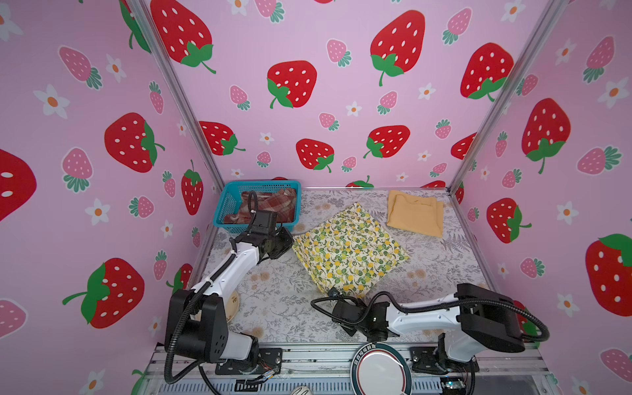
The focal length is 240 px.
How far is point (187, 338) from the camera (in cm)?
43.2
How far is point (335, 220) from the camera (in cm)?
110.8
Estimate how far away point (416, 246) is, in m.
1.030
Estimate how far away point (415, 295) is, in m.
0.893
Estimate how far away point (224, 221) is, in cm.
102.9
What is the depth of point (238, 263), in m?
0.541
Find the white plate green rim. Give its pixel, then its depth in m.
(377, 361), 0.747 m
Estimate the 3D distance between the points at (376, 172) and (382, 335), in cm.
79.7
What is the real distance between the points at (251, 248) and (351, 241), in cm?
52.7
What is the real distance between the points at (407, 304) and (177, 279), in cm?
81.9
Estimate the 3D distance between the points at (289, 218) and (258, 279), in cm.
30.0
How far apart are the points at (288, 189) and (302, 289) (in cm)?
46.9
